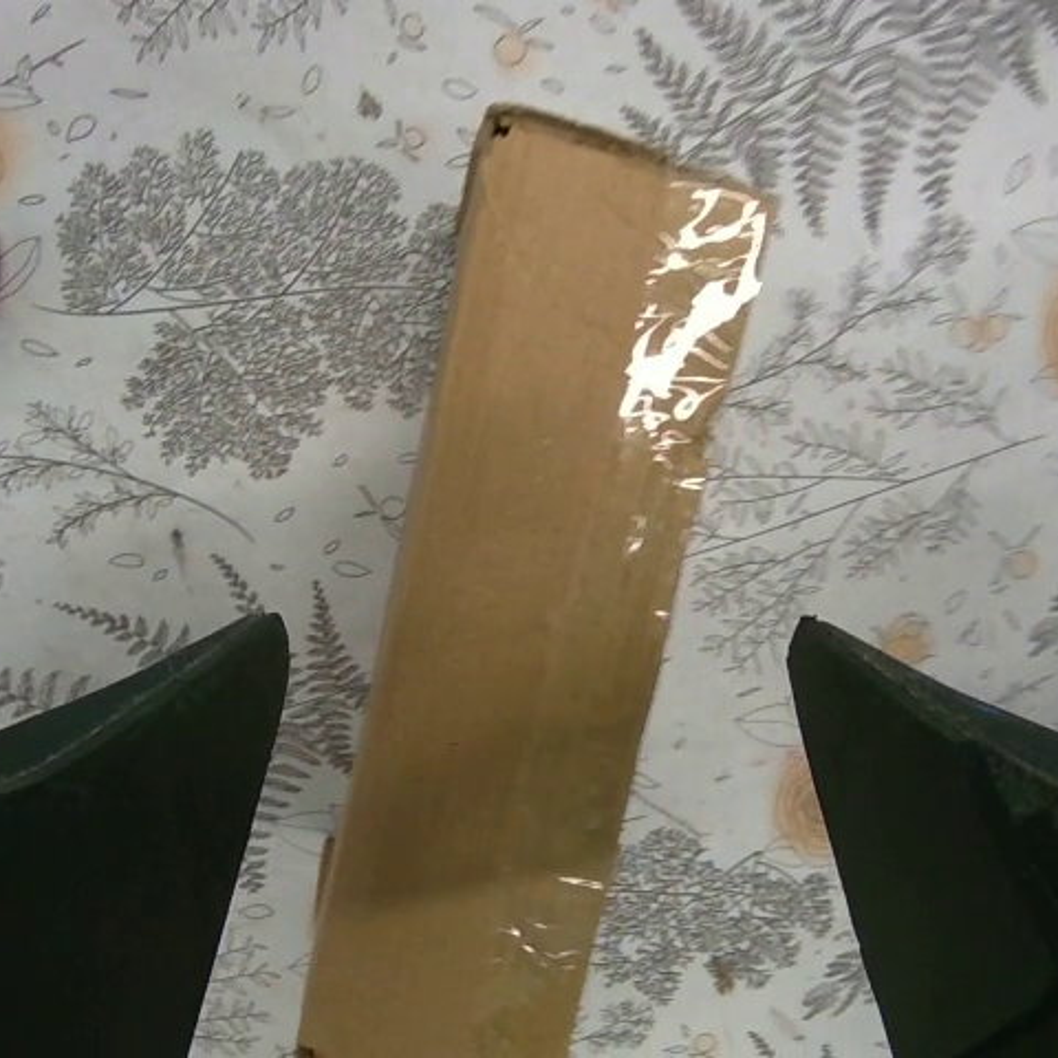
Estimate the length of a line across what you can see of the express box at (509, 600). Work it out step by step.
Actual size ≈ 5.0 cm
Edge pixels: (396, 577), (665, 633)
Apparent size = √((665 − 396)² + (633 − 577)²) = 275 px
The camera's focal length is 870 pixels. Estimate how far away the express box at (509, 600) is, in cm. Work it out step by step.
Distance = focal length × actual size ÷ apparent size = 870 × 5.0 ÷ 275 = 15.8 cm
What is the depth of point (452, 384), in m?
0.150
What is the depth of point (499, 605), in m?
0.154
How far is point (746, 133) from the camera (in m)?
0.245
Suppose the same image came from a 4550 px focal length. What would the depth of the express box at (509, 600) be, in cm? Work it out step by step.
Distance = focal length × actual size ÷ apparent size = 4550 × 5.0 ÷ 275 = 82.7 cm
